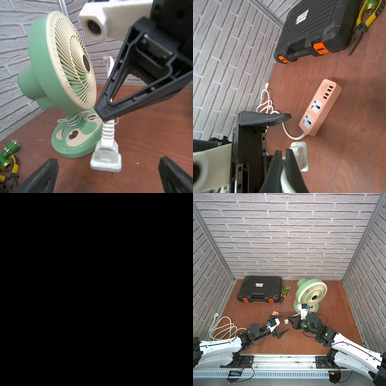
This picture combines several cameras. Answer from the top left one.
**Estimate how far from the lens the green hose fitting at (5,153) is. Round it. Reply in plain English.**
The green hose fitting at (5,153) is at a depth of 0.39 m.

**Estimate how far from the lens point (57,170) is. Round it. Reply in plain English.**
Point (57,170) is at a depth of 0.10 m.

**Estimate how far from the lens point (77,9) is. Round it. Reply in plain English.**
Point (77,9) is at a depth of 0.67 m.

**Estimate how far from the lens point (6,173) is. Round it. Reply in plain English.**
Point (6,173) is at a depth of 0.34 m.

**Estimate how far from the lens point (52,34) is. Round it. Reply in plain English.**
Point (52,34) is at a depth of 0.20 m.

